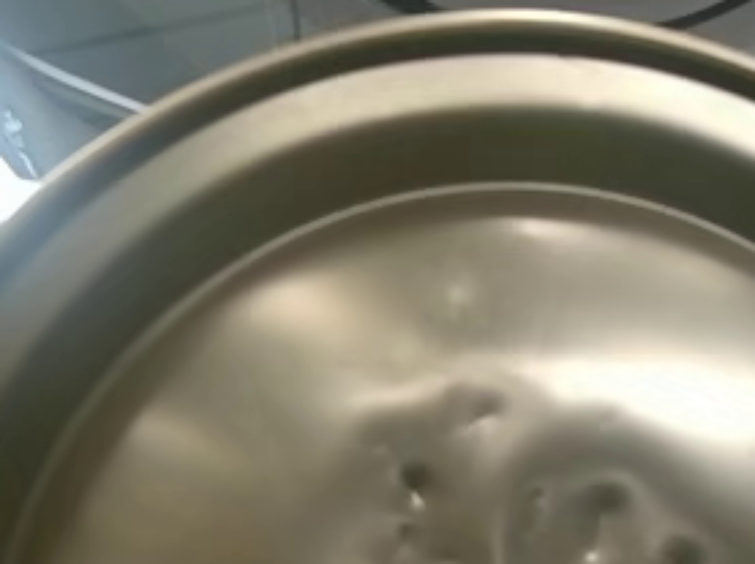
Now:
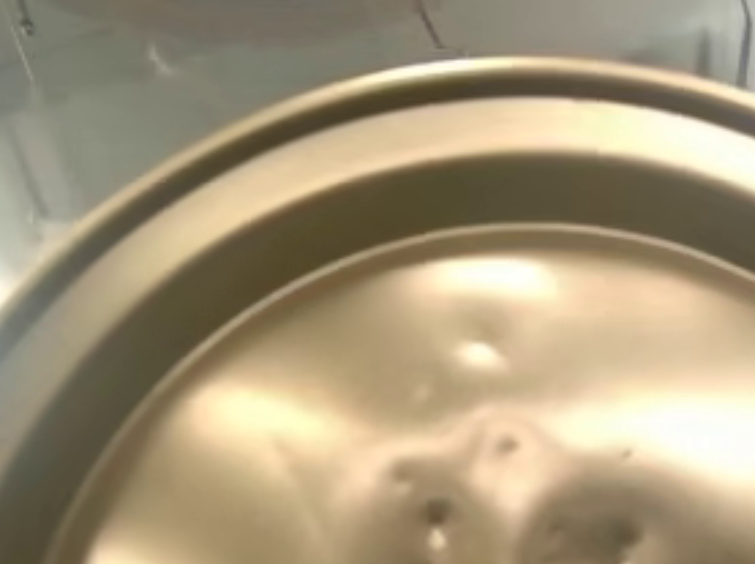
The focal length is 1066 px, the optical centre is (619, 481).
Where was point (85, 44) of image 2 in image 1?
hidden
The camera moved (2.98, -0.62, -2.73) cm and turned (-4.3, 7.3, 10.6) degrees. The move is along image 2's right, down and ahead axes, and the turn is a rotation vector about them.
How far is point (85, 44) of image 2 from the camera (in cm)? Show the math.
In image 1: hidden, so can't triangulate
Depth ≈ 192.2 cm
